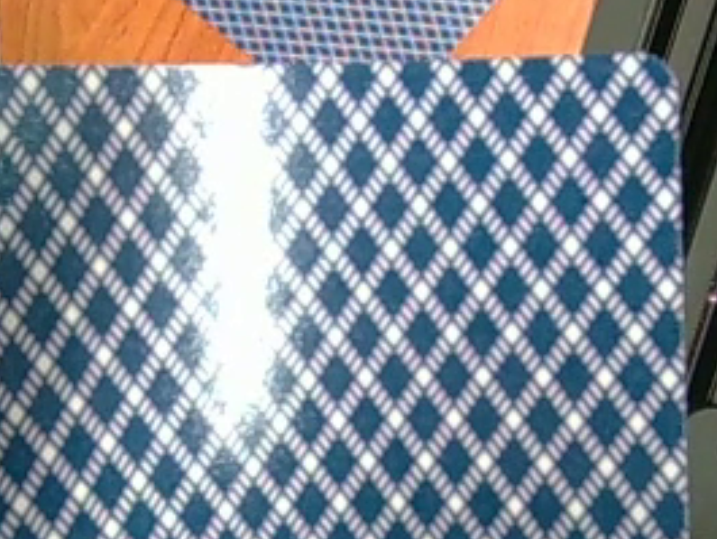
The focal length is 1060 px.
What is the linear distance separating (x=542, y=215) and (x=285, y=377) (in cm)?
2.1

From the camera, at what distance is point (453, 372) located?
7.2 centimetres

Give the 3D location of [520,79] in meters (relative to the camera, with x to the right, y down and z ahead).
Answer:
(0.011, -0.013, 0.074)

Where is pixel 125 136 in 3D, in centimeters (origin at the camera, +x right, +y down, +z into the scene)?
(-1.5, -0.8, 6.7)

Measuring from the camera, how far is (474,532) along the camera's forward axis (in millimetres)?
72

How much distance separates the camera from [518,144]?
0.074 metres

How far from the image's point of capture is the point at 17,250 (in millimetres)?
65

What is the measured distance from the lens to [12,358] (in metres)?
0.065

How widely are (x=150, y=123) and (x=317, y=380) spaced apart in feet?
0.066

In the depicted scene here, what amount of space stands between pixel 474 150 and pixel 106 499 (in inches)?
1.33

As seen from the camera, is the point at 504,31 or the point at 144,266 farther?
the point at 504,31

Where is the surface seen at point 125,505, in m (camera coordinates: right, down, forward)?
(-0.015, 0.015, 0.068)

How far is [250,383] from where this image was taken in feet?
0.227

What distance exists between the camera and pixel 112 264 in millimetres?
67

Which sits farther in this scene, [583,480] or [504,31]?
[504,31]

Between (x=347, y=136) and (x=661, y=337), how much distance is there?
26 mm

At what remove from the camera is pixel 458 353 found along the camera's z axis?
7.2cm

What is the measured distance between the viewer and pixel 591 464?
0.242 ft
